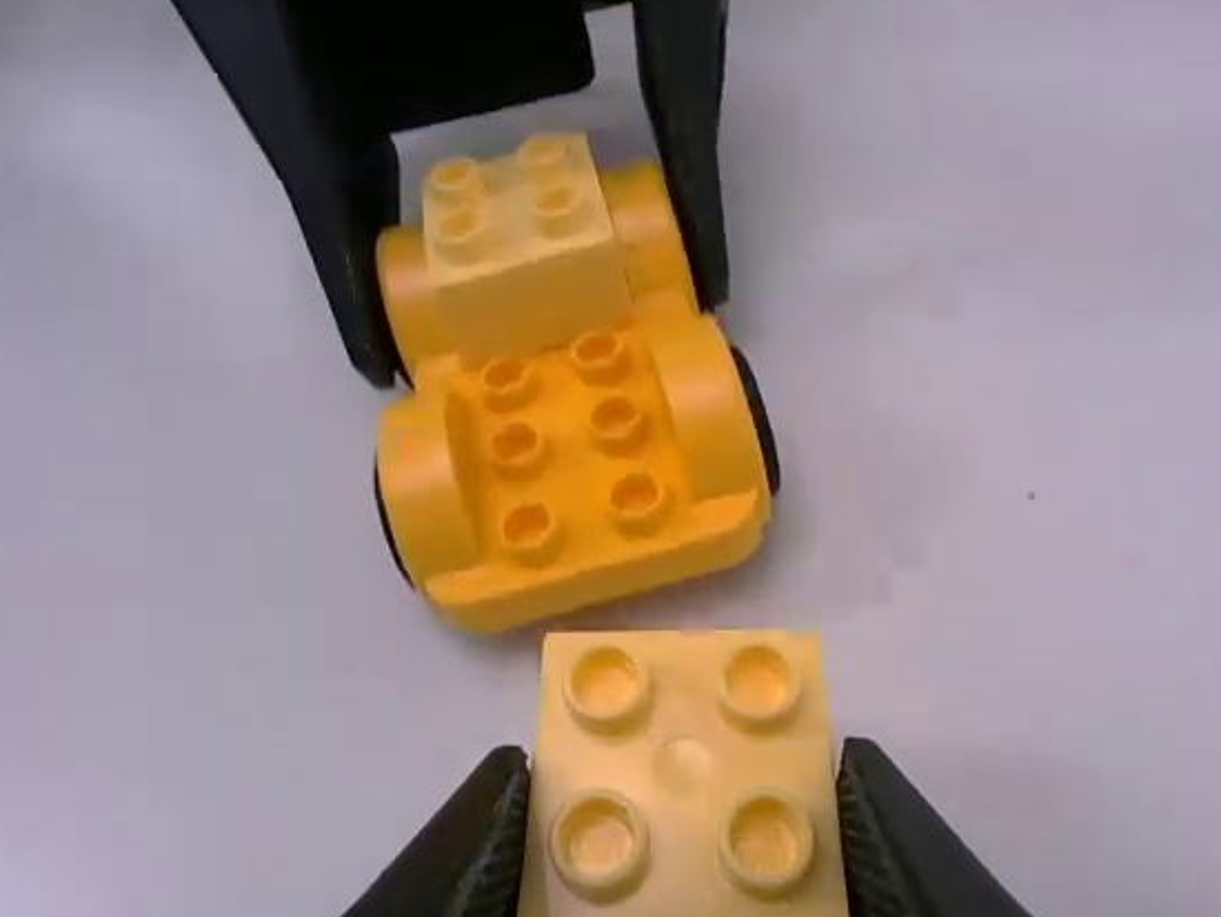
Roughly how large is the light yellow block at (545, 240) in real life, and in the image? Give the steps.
Real size ≈ 3.1 cm
Edge pixels: (429, 275), (610, 221)
Size in the image = √((610 - 429)² + (275 - 221)²) = 189 px
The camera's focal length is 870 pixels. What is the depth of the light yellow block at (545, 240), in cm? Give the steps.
Distance = focal length · real size / size in the image = 870 · 3.1 / 189 = 14.3 cm
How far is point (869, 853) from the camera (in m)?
0.079
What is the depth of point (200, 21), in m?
0.145
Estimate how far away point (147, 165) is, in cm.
25.4
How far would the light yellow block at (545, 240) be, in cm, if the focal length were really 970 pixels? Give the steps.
Distance = focal length · real size / size in the image = 970 · 3.1 / 189 = 15.9 cm
